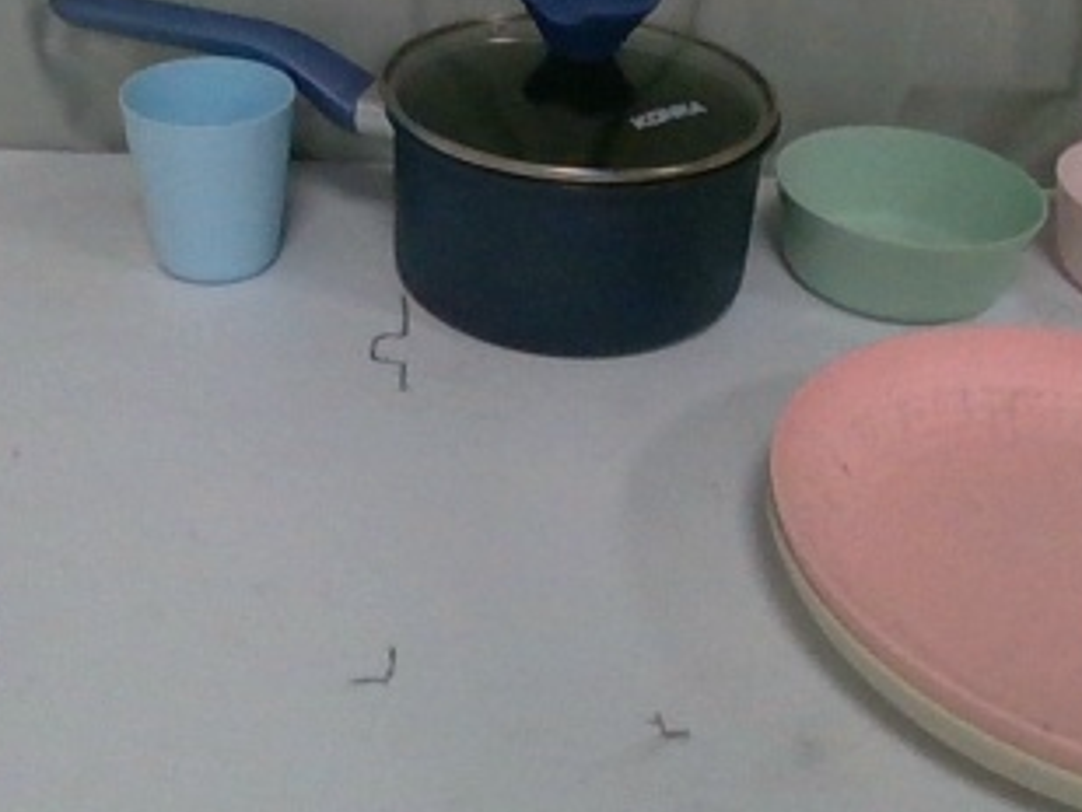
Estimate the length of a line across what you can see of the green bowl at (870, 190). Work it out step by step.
True size ≈ 11.5 cm
Edges: (782, 224), (1041, 224)
Size in pixels = 1041 − 782 = 259 px
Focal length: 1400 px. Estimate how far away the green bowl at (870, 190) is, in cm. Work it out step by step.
Distance = focal length × true size ÷ size in pixels = 1400 × 11.5 ÷ 259 = 62.2 cm
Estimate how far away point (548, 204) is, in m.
0.543
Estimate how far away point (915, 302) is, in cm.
60.7
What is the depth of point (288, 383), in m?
0.570
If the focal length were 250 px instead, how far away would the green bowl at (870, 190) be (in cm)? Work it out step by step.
Distance = focal length × true size ÷ size in pixels = 250 × 11.5 ÷ 259 = 11.1 cm
